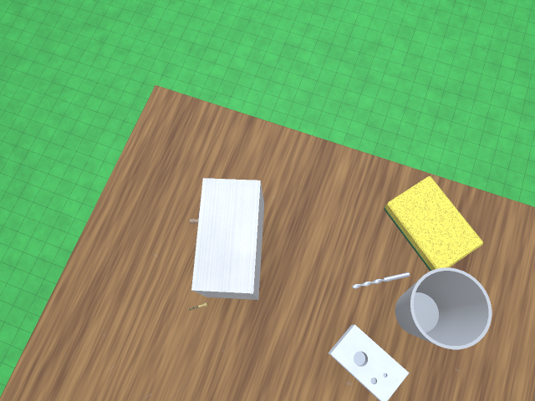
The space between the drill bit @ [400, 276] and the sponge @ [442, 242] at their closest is 0.9 inches.
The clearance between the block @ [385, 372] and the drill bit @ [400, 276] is 1.7 inches.
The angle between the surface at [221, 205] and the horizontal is 0°.
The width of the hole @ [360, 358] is 0.6 inches.
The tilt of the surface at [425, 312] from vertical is 90°.
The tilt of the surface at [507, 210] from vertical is 90°.
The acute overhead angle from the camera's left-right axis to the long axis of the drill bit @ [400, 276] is 12°.
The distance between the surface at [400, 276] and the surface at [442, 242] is 2.5 inches.
